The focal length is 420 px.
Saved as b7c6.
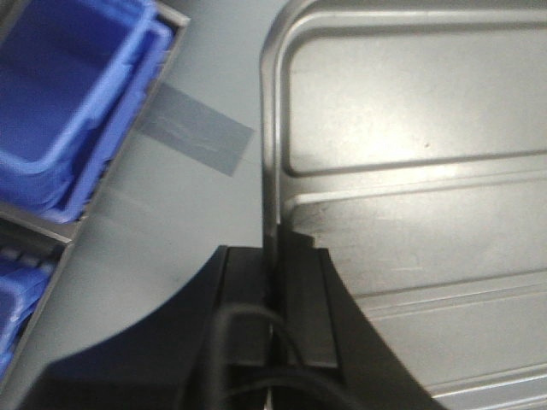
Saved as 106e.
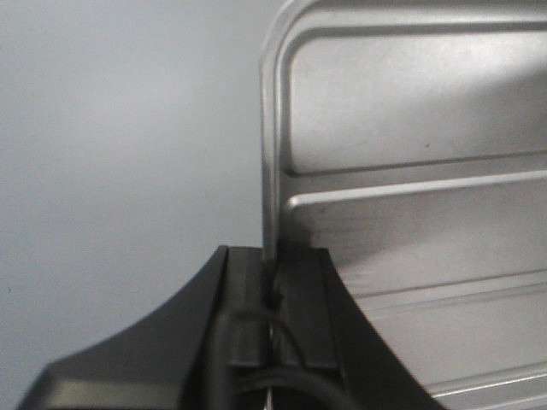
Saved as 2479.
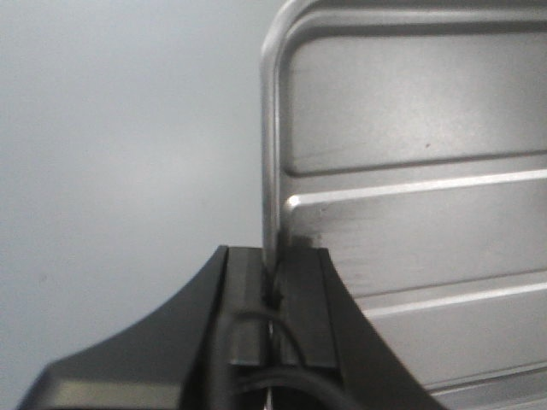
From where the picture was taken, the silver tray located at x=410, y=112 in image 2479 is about five inches away.
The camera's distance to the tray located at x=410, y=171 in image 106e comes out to four inches.
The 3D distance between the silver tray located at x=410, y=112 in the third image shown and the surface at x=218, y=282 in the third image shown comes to three inches.
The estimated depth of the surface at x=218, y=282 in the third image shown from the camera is four inches.
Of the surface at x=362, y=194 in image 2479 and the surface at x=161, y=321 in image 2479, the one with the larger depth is the surface at x=362, y=194 in image 2479.
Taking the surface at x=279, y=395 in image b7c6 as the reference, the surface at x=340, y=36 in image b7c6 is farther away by two inches.
